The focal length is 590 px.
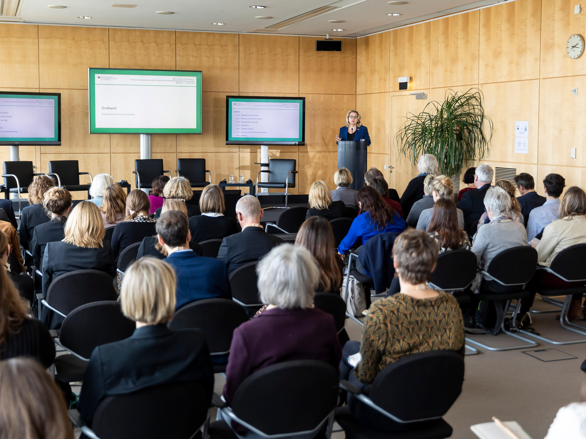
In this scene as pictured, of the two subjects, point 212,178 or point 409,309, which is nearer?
point 409,309

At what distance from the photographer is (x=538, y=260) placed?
4844mm

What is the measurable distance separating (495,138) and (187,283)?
703cm

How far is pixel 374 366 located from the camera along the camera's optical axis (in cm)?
233

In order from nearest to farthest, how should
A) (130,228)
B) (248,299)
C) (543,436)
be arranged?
(543,436), (248,299), (130,228)

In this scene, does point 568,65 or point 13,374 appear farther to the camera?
point 568,65

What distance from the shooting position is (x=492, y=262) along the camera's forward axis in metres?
4.30

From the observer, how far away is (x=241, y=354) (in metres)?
2.17

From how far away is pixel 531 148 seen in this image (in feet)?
27.0

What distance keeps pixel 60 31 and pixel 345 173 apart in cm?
668

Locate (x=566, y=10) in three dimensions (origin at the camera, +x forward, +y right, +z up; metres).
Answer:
(7.53, 3.47, 2.66)

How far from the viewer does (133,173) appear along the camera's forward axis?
37.5 ft

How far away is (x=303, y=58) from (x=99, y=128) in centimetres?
434

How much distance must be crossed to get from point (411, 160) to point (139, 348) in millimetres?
9405

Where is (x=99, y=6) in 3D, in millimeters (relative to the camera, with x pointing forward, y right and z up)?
(9120, -3006, 3306)

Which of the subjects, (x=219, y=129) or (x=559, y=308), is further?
(x=219, y=129)

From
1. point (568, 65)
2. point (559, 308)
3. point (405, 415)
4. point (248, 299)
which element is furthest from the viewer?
point (568, 65)

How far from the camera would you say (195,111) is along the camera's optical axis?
37.2ft

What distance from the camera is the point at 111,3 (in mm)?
8919

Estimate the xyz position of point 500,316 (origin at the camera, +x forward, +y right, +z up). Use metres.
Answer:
(4.71, 1.65, -0.77)

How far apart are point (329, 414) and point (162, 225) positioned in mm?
1504

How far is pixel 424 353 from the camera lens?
212 centimetres

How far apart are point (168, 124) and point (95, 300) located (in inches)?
329
